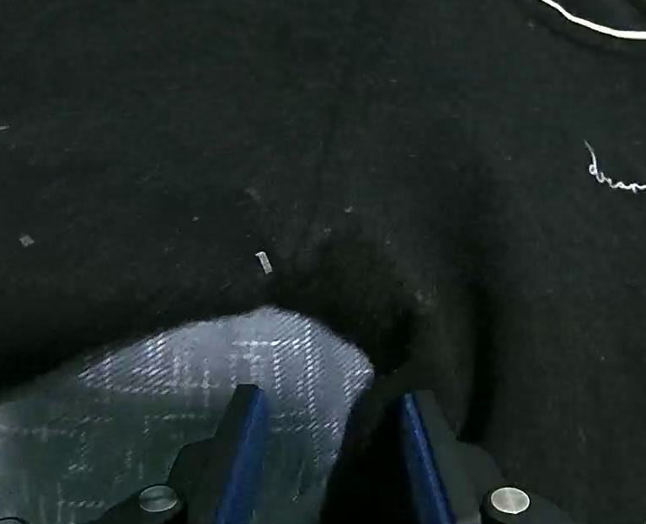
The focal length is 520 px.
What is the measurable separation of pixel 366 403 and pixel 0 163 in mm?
109

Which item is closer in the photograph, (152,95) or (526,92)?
(152,95)

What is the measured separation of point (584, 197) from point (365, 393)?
0.470ft

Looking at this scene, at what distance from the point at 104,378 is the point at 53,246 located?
1.47 inches

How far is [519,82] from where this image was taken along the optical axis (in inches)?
8.61

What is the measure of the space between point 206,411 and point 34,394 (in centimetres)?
4.3

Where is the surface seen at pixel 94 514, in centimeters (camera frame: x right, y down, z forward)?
(-5.4, 5.9, 10.4)

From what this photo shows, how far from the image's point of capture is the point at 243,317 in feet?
0.444

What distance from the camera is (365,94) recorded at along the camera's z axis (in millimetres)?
164

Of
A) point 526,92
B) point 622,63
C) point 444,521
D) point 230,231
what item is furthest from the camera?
point 622,63

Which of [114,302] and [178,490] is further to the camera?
[114,302]

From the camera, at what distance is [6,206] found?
0.092 meters

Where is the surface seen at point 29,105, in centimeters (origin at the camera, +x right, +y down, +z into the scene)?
(-7.0, -3.7, 10.6)

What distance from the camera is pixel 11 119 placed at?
102 millimetres

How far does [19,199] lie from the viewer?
0.094 metres

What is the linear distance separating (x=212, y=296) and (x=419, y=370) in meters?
0.059

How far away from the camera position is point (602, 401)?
0.172 metres

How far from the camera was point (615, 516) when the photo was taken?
0.155m

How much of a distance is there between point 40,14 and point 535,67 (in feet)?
0.719

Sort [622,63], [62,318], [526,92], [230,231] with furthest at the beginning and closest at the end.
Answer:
[622,63]
[526,92]
[230,231]
[62,318]

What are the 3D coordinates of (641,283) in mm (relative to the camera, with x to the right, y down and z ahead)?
(147, 10, 208)

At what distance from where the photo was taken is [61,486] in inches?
4.04
